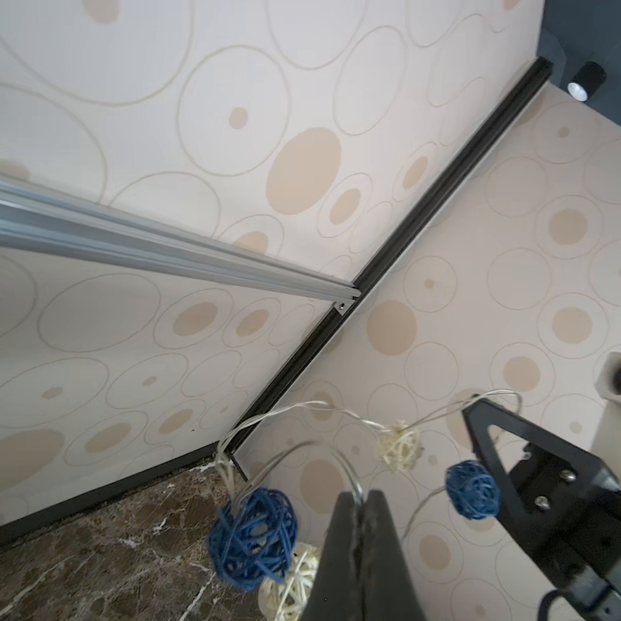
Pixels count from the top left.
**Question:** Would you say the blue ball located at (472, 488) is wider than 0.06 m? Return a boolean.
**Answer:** false

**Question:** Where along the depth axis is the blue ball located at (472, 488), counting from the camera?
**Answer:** The camera is 187 mm from the blue ball located at (472, 488).

